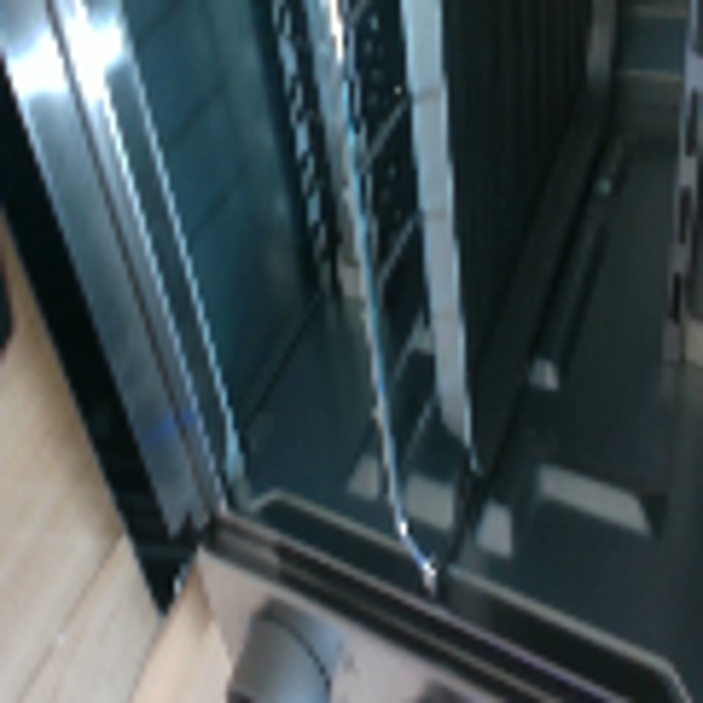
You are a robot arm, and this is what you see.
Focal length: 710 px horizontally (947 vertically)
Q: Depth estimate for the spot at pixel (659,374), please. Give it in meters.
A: About 0.251 meters.
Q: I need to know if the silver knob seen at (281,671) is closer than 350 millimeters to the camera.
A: yes
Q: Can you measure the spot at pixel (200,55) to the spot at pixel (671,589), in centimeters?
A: approx 18.5 centimeters
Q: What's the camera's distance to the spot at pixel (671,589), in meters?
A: 0.208 meters.
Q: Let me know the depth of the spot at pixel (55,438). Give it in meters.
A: 0.227 meters.
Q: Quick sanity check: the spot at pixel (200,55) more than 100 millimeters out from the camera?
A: yes
